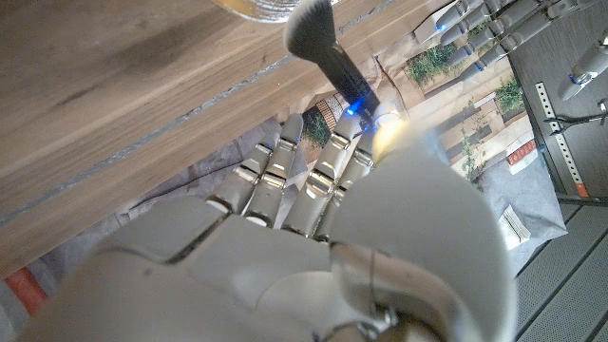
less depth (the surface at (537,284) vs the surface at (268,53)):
surface at (268,53)
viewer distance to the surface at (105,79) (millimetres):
152
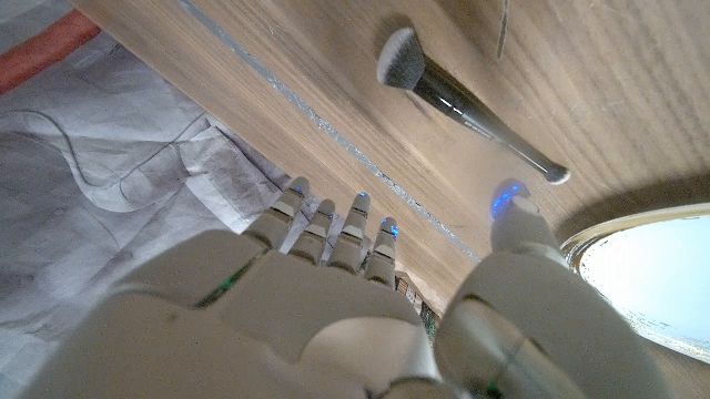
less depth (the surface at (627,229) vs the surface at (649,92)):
surface at (649,92)
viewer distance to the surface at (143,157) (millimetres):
416
